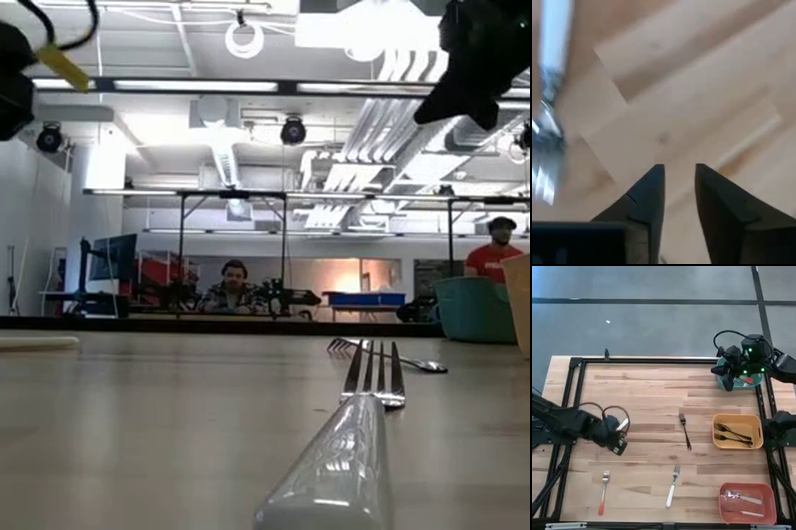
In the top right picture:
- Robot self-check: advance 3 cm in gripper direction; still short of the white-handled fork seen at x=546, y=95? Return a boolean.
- True
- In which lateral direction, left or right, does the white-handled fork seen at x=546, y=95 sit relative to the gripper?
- Left, judging by the image.
